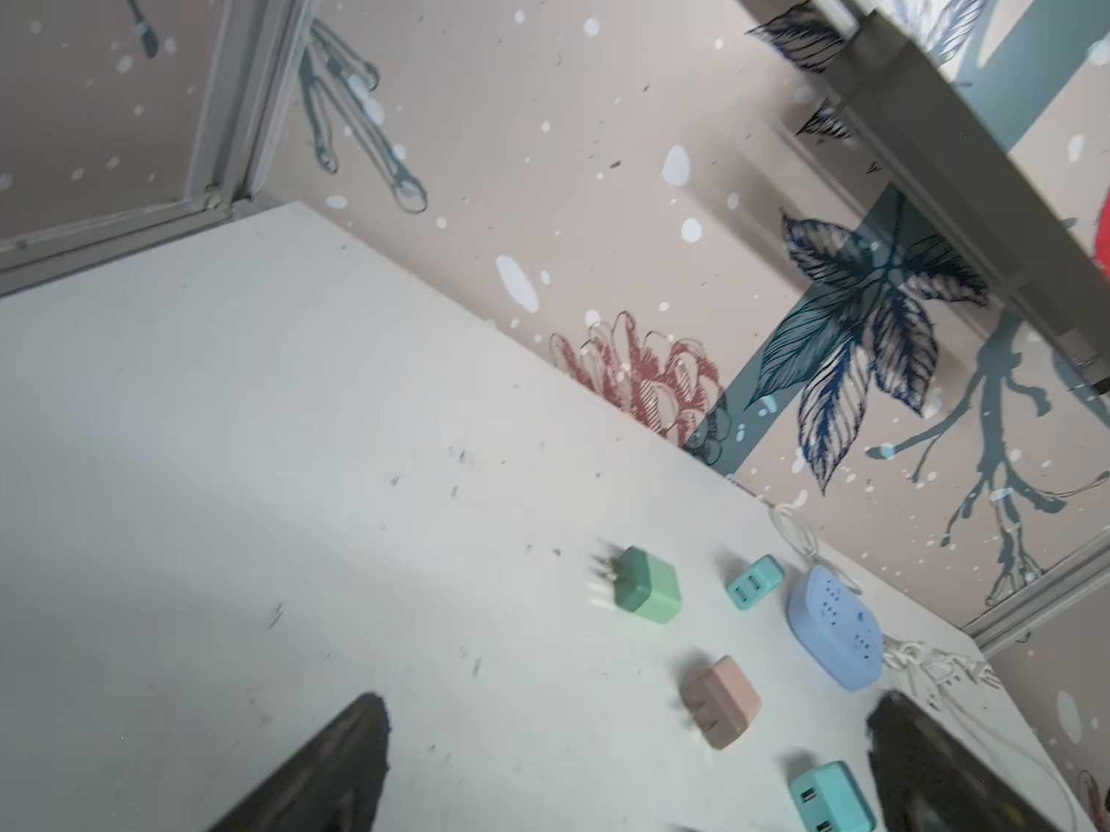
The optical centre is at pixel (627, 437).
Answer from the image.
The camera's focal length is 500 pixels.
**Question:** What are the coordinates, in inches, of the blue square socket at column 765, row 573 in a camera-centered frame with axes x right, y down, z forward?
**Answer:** (5.1, 4.8, 18.2)

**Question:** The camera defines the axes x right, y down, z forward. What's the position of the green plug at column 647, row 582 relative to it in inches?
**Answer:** (0.6, 4.1, 14.5)

